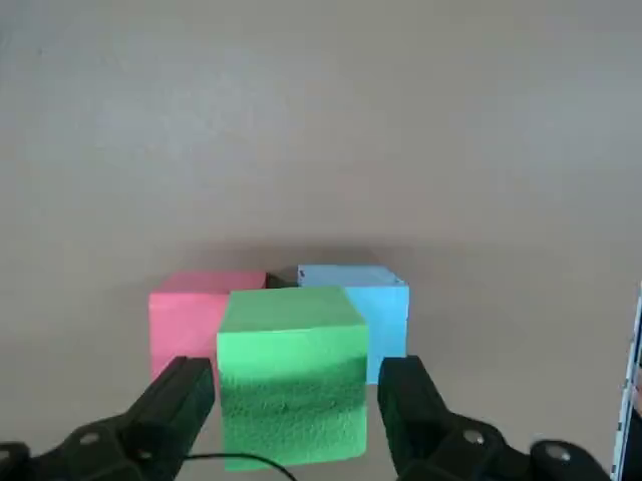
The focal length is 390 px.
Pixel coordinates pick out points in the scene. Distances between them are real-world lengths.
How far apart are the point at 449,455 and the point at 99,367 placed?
258mm

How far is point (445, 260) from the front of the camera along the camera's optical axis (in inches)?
11.16

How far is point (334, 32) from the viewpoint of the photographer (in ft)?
0.820

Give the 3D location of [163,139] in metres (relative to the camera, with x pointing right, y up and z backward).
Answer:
(-0.103, 0.067, -0.248)

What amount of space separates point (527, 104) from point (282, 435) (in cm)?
26.6

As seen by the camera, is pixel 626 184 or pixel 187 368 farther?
pixel 626 184

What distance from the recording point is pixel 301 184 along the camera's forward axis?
26.2cm

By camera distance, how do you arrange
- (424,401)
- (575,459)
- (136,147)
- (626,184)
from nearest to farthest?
(575,459)
(424,401)
(136,147)
(626,184)

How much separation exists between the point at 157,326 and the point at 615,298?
0.336 m

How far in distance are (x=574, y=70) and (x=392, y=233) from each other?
0.174 metres

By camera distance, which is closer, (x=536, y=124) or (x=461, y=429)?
(x=461, y=429)

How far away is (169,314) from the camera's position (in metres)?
0.208

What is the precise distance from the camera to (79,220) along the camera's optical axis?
0.816ft

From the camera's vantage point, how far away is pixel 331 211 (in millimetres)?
268

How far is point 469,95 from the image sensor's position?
267mm

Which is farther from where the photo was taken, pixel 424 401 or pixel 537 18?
pixel 537 18

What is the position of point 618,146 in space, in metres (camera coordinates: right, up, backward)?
(0.219, 0.073, -0.286)

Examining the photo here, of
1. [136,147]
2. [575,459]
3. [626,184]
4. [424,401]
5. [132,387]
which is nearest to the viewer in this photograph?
[575,459]

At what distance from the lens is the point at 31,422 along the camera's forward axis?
0.867 ft

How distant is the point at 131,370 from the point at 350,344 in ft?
0.618

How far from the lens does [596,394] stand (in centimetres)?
31.8

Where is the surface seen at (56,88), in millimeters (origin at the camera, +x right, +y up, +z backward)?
(-164, 96, -236)

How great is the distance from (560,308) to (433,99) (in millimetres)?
189
